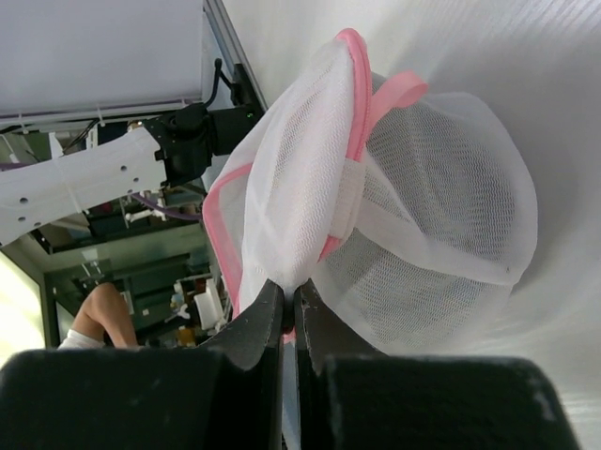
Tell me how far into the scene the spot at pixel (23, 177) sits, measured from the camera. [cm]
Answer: 36.9 cm.
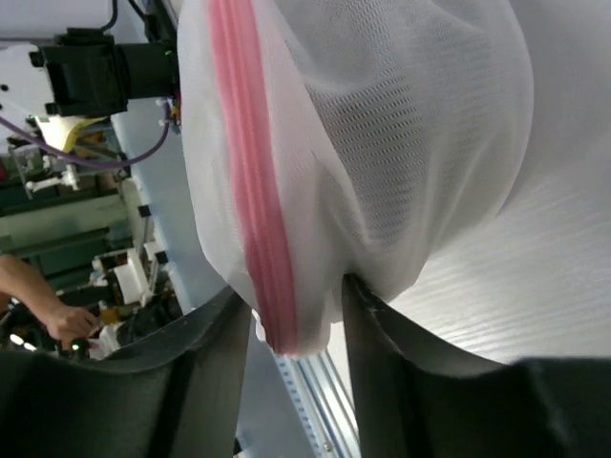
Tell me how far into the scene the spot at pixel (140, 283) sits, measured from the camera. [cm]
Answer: 103.0 cm.
